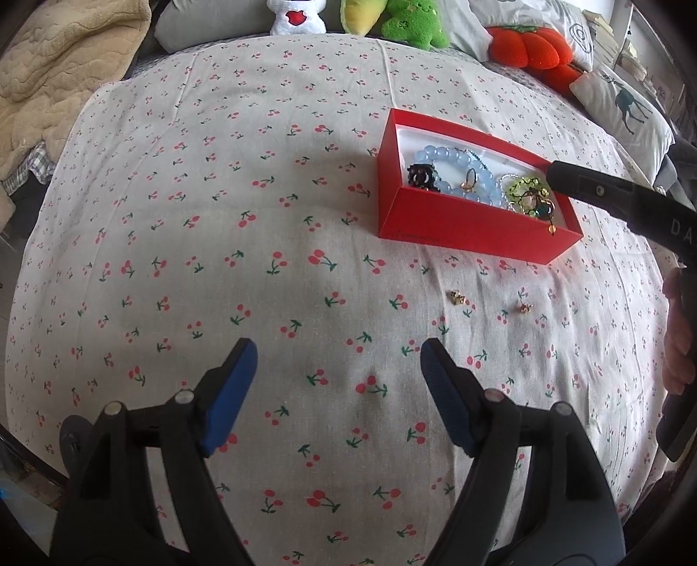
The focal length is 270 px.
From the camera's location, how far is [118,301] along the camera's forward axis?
154 millimetres

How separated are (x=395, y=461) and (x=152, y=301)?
0.186 m

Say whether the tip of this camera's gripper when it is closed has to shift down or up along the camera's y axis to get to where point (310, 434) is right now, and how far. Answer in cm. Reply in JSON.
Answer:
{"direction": "down", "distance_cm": 5.4}

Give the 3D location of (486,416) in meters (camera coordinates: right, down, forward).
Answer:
(0.045, 0.043, 0.064)

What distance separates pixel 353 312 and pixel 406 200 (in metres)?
0.075

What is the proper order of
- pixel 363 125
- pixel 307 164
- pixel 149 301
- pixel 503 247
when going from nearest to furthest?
pixel 149 301 < pixel 503 247 < pixel 307 164 < pixel 363 125

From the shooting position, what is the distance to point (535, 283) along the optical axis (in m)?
0.186

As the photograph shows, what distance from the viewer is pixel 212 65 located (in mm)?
273

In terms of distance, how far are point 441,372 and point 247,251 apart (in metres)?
0.139

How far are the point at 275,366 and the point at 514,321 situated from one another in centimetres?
17.4

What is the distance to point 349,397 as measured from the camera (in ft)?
0.461

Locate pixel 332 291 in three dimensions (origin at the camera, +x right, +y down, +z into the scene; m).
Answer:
(-0.003, 0.010, 0.165)

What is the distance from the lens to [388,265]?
0.179 meters

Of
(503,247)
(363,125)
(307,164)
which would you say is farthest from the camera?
(363,125)

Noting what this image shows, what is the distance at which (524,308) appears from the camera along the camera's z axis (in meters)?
0.175

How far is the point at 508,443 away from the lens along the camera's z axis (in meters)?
0.050

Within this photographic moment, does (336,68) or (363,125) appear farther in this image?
(336,68)

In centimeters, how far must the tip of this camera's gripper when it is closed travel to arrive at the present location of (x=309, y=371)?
2.9

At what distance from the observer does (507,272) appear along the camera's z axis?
7.47 inches

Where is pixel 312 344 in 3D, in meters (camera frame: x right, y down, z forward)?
(-0.014, 0.040, 0.151)

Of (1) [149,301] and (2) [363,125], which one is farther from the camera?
(2) [363,125]

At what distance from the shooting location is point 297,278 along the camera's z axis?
16.6 cm

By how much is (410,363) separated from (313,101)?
0.960ft

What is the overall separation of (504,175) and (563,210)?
0.226ft

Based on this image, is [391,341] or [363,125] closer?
[391,341]

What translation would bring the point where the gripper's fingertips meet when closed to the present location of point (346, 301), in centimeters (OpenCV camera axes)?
(0.6, -1.9, 3.3)

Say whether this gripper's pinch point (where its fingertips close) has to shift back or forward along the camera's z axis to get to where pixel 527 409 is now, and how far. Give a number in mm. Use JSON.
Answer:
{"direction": "back", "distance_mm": 67}
